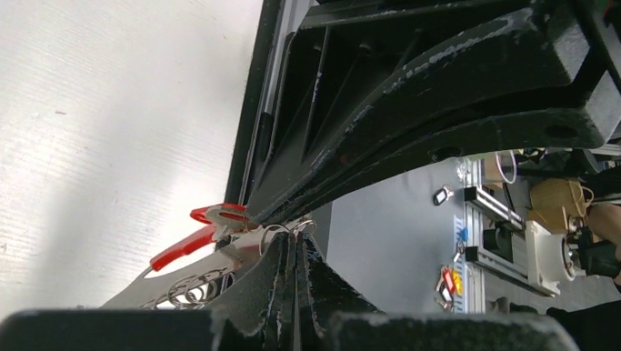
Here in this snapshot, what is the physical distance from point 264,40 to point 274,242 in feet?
1.435

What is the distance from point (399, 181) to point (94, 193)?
0.468m

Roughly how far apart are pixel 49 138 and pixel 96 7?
0.139 metres

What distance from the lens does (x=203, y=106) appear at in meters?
0.429

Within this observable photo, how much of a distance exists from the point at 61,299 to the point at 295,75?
271 mm

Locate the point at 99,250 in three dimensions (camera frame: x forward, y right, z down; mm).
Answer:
(325, -178, 63)

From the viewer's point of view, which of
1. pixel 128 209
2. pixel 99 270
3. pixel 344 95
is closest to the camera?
pixel 344 95

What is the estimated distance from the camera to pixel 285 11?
0.547 m

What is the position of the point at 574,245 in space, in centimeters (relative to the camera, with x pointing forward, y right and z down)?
(93.3, 62.3, 16.4)

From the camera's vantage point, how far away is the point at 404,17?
115 mm

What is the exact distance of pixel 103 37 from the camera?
14.56 inches

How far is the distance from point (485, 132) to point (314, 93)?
60mm

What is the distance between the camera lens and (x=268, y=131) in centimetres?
48.7

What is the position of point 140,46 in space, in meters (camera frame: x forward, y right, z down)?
(0.394, -0.170, -0.129)

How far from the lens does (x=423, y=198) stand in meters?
0.703

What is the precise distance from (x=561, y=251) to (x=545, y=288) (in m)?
0.097

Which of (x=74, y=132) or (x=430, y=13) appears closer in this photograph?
(x=430, y=13)

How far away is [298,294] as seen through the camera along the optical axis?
0.087 metres

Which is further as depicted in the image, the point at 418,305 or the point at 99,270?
the point at 418,305

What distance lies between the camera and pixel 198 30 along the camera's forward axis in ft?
1.466

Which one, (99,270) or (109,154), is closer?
(99,270)

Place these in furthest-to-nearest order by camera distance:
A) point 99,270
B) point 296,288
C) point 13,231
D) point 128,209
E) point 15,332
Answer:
1. point 128,209
2. point 99,270
3. point 13,231
4. point 296,288
5. point 15,332

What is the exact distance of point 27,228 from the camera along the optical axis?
294 mm
